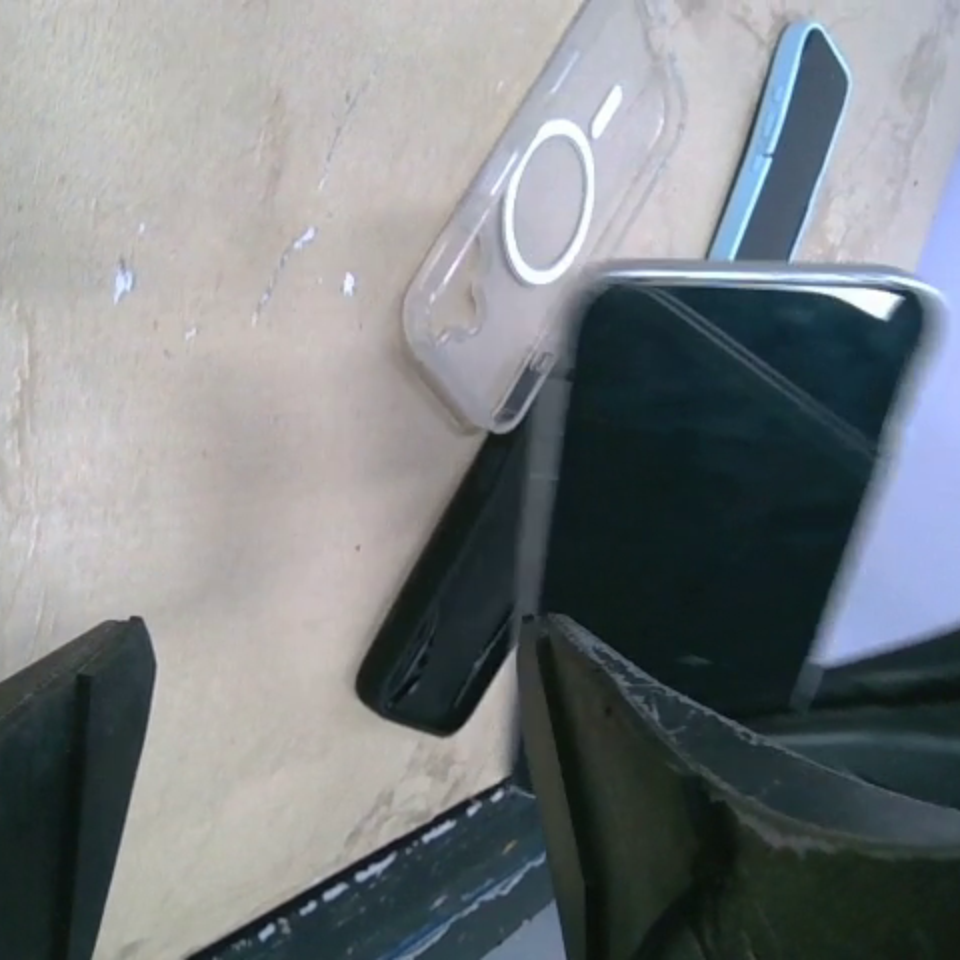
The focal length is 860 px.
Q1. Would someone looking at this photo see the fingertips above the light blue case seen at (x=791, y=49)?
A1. No.

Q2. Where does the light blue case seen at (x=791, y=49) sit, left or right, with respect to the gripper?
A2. Hmm, right.

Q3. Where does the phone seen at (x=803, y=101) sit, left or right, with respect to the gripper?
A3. Hmm, right.

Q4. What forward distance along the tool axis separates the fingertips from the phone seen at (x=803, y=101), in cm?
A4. Something like 31.3 cm.

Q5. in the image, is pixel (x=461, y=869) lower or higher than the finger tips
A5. Pixel (x=461, y=869) is lower in the image.

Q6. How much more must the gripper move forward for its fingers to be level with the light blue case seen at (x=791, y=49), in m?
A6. Around 0.318 m to go.

